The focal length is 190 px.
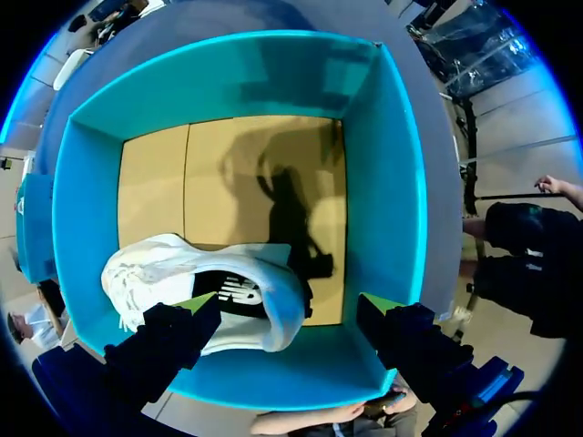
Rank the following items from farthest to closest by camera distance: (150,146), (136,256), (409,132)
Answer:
1. (150,146)
2. (136,256)
3. (409,132)

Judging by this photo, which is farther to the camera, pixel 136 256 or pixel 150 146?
pixel 150 146

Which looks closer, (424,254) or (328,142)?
(424,254)

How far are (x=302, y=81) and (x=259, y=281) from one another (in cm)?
19.0

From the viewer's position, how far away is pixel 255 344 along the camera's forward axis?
0.456 ft

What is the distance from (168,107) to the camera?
0.565 feet

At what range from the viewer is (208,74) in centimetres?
13.2

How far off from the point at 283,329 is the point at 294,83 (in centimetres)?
21.7

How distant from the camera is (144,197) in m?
0.224

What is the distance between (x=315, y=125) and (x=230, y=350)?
0.954ft

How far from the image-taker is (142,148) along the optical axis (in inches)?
8.72

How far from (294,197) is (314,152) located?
0.206 ft

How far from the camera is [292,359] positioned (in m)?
0.163

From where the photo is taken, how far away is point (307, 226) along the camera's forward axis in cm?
23.1

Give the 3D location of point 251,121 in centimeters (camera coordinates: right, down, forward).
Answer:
(-5.0, -13.4, 22.6)

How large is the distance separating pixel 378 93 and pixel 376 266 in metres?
0.149

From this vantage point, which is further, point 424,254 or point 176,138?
point 176,138

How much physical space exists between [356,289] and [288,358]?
0.347 ft

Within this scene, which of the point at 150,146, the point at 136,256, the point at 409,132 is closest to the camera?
the point at 409,132

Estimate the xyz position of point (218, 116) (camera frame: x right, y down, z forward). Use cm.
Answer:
(-9.6, -14.3, 21.6)

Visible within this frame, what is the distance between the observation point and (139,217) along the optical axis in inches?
8.84

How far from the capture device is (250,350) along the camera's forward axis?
173 mm

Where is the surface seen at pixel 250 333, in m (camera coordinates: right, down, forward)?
(-0.036, 0.102, 0.154)
